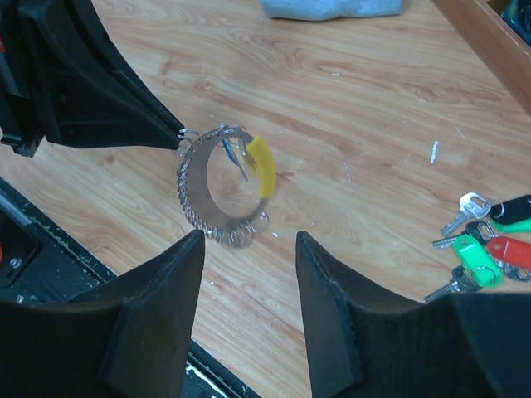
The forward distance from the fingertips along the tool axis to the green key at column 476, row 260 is 58 mm.
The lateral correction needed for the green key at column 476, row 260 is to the right.
